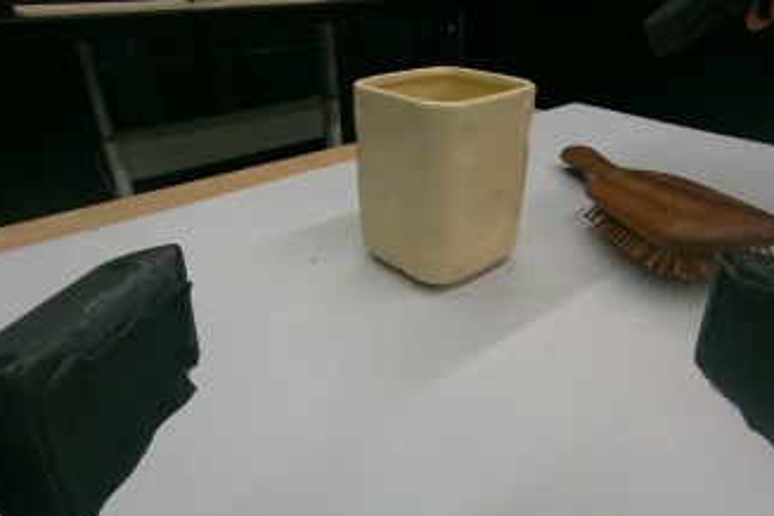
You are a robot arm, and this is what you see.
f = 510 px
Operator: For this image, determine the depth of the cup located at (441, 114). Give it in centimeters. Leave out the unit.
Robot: 24.7
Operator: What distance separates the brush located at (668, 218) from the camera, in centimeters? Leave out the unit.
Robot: 28.8
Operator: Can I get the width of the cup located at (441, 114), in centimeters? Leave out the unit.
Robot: 9.7
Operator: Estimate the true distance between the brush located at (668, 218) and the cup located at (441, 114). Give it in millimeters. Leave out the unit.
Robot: 144
